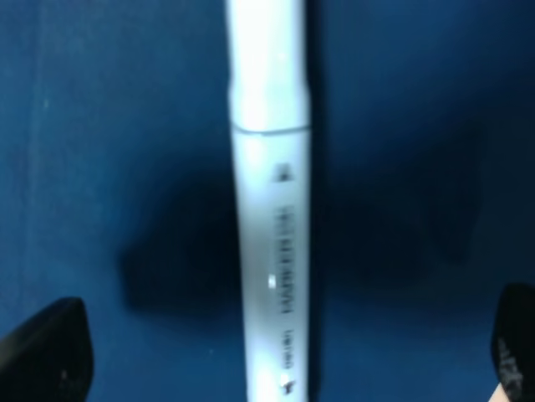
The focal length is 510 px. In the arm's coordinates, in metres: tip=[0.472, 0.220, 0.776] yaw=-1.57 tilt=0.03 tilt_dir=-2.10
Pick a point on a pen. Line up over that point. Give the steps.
Pen: at (268, 210)
Spot straight below the gripper: (285, 323)
Offset right in the image ≈ -0.004 m
Offset up in the image ≈ 0.031 m
Image right, in the arm's axes = (cos(yaw), sin(yaw)) = (cos(-1.57), sin(-1.57)) = (0.001, -1.000)
Image up, in the arm's axes = (-sin(yaw), cos(yaw)) = (1.000, 0.001)
Move = offset right × image right + offset up × image up = -0.004 × (0.001, -1.000) + 0.031 × (1.000, 0.001) = (0.031, 0.004) m
Target = tip + move = (0.472, 0.220) + (0.031, 0.004) = (0.503, 0.224) m
Distance to move = √(0.031² + 0.004²) = 0.031 m
Lined up before moving (within 0.02 m)? 0.031 ≥ 0.02, so no
